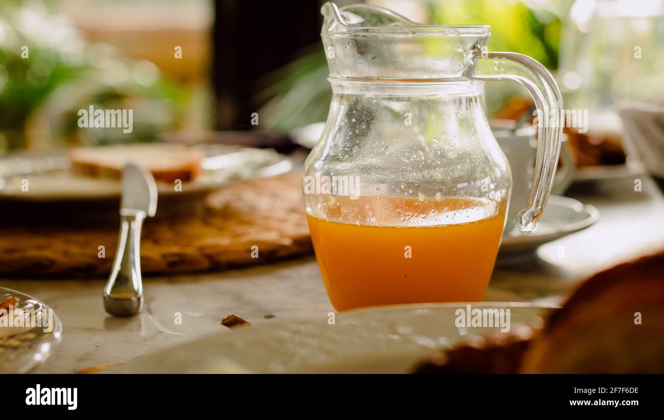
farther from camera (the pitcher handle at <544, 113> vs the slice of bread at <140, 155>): the slice of bread
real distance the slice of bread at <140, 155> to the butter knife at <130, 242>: 35 cm
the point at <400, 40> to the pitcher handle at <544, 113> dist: 9 cm
